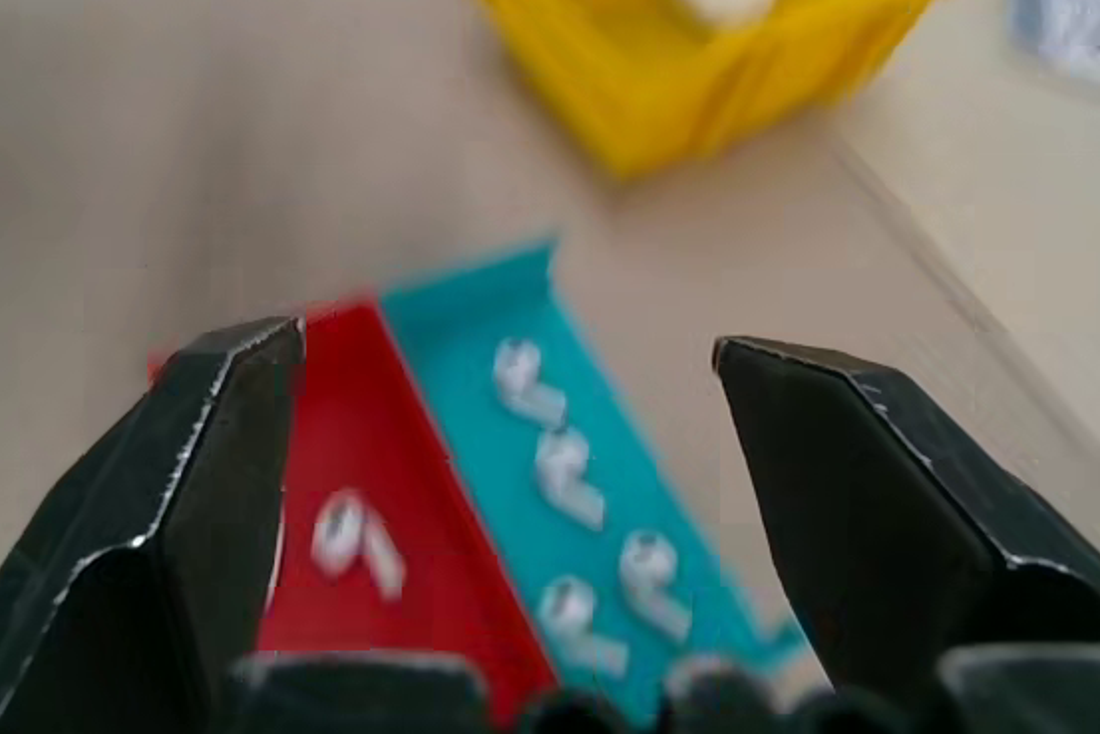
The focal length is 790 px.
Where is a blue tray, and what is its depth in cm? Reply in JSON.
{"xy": [508, 285], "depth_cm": 28.7}
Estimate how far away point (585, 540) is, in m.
0.250
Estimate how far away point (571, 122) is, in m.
0.345
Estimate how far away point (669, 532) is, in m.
0.258
